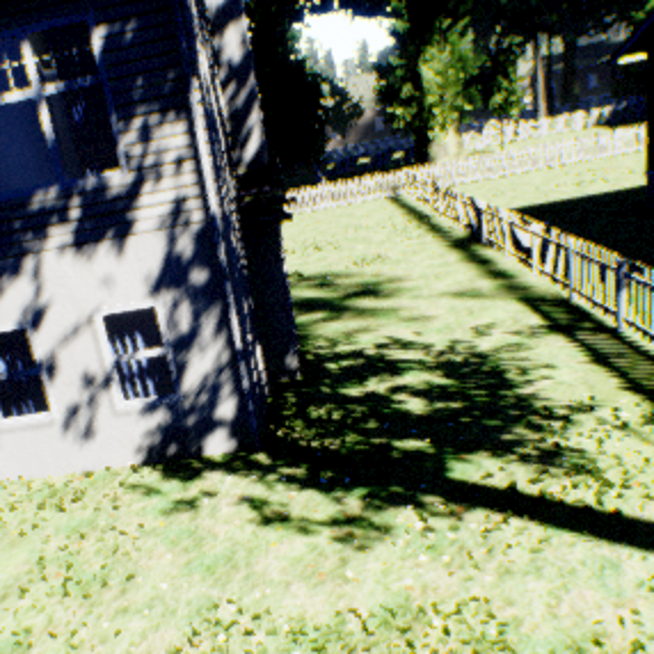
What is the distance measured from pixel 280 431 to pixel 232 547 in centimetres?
345

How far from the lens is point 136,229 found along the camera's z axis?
10.2 meters

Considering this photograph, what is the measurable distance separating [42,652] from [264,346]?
25.9 feet

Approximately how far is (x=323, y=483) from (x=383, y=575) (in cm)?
231

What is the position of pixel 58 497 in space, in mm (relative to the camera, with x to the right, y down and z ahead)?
(-4058, 2574, 10332)

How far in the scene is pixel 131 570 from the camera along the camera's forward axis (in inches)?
322

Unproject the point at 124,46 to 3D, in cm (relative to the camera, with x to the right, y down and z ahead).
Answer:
(-268, -359, 965)

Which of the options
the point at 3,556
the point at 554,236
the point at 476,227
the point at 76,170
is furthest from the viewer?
the point at 476,227

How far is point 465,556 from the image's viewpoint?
7.80 m

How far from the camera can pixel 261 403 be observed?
39.1ft

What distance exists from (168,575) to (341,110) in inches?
3108

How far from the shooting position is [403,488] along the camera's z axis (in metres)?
9.41

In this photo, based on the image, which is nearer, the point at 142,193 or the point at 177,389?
the point at 142,193

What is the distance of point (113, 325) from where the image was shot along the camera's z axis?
10836 mm

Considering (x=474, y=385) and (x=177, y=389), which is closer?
(x=177, y=389)

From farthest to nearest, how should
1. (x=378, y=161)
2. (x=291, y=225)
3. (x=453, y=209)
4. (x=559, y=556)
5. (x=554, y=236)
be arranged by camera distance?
(x=378, y=161) → (x=291, y=225) → (x=453, y=209) → (x=554, y=236) → (x=559, y=556)

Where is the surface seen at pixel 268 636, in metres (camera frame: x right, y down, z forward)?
(-0.58, 3.01, 6.80)

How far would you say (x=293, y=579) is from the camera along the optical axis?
302 inches

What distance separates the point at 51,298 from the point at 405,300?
10.2 m

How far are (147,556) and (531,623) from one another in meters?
4.36

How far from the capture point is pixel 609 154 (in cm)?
4038

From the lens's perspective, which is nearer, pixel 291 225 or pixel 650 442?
pixel 650 442

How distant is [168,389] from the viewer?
11.3 m
